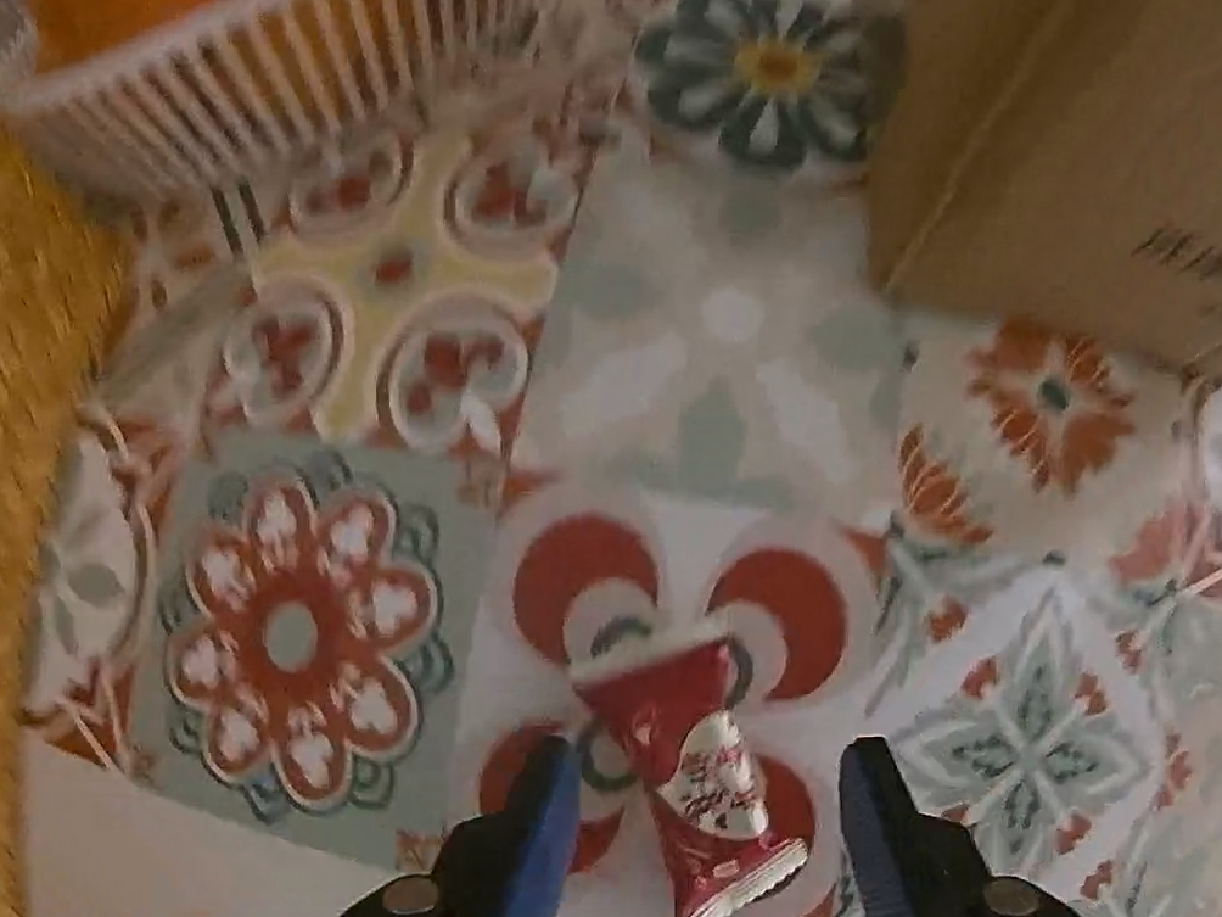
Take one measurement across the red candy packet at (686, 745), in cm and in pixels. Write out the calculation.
Actual size ≈ 6.2 cm
Edges: (642, 641), (751, 899)
Apparent size = √((751 - 642)² + (899 - 641)²) = 280 px
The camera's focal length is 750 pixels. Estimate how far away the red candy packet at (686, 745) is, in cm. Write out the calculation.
Distance = focal length · actual size / apparent size = 750 · 6.2 / 280 = 16.6 cm
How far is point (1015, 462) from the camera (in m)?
0.18
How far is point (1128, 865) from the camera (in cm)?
16.9
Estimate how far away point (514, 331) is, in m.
0.18
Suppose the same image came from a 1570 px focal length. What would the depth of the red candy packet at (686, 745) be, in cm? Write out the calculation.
Distance = focal length · actual size / apparent size = 1570 · 6.2 / 280 = 34.8 cm
